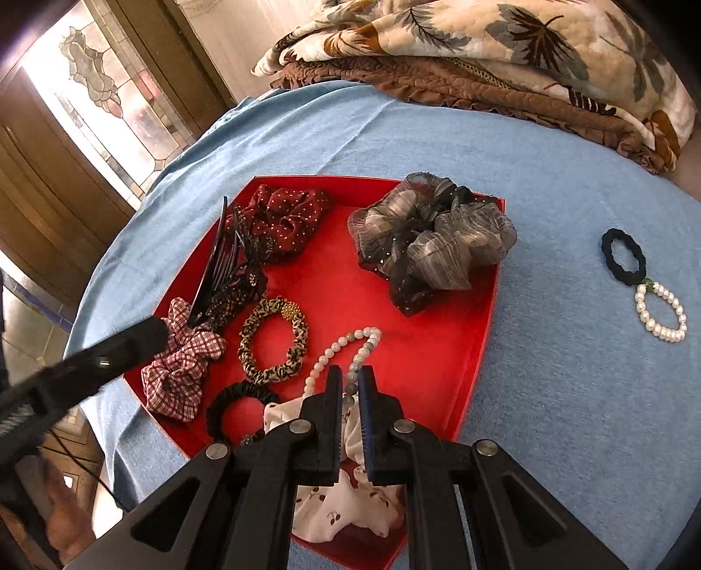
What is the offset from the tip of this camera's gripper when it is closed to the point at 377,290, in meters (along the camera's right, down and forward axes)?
(0.020, -0.045, 0.051)

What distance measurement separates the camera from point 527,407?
121 millimetres

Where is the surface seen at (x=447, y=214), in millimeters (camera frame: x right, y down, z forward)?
(53, -47, 130)

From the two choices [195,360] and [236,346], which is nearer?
[195,360]

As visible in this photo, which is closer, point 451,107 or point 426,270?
point 426,270

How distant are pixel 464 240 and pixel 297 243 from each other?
126 mm

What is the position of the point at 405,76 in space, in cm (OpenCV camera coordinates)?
(9.7, -37.3, 31.7)

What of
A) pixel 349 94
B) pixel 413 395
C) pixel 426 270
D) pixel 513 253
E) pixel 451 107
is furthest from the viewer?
pixel 349 94

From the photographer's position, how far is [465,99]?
0.950ft

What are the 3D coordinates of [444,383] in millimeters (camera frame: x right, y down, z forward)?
(56, 45, 140)

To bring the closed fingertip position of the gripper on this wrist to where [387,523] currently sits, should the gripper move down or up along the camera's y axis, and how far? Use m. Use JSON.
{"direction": "down", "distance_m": 0.052}

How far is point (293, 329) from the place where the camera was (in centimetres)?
17.3

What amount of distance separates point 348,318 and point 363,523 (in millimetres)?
123

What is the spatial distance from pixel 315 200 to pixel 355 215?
4.8 centimetres

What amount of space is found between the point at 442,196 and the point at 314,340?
12.2 centimetres

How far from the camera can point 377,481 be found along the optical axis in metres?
0.065

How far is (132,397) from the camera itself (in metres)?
0.190

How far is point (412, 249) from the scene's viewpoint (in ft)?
0.398

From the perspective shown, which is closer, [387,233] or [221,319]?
[387,233]

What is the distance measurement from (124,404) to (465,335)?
0.310m

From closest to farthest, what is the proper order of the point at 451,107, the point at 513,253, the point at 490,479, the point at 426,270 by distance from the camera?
the point at 490,479 < the point at 426,270 < the point at 513,253 < the point at 451,107

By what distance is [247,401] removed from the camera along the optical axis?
0.163 m

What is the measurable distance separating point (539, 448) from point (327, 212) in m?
0.235

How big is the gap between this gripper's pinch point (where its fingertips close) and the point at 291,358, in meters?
0.047

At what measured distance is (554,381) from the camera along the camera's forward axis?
0.398 ft

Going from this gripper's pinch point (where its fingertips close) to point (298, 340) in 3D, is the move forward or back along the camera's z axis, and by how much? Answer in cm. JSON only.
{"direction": "forward", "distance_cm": 3.9}

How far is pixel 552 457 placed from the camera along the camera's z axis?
0.100 meters
